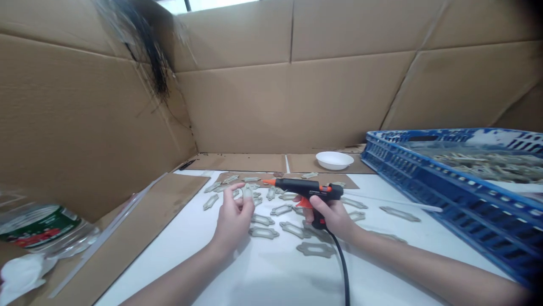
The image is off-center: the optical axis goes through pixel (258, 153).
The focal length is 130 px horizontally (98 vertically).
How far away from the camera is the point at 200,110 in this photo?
57.3cm

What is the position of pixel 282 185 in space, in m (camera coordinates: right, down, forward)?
(0.041, 0.072, 0.225)

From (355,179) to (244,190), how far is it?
1.213 ft

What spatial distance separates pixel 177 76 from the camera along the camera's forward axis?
19.54 inches

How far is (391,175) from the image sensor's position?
1.333 ft

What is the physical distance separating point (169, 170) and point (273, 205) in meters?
0.451

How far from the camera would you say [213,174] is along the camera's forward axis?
0.495m

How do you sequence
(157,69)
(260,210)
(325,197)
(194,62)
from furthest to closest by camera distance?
(194,62) → (157,69) → (260,210) → (325,197)

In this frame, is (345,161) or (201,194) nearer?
(201,194)

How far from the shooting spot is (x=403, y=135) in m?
0.504

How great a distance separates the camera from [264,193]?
383 millimetres

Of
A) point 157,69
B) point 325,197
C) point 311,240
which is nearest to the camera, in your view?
point 325,197

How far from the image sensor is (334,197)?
0.204m

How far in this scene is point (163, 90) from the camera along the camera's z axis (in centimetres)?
42.8

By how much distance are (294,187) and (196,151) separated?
0.596 meters

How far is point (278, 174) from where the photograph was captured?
1.549 feet

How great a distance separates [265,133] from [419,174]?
478 millimetres

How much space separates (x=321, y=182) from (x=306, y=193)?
235 mm

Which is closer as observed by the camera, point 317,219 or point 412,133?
point 317,219

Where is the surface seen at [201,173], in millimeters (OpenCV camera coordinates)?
(-210, 103, 505)

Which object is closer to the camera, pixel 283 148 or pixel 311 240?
pixel 311 240

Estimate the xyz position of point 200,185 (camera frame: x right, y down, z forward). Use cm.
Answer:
(-18.5, 14.0, 43.6)

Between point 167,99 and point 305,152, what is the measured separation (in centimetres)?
60.2
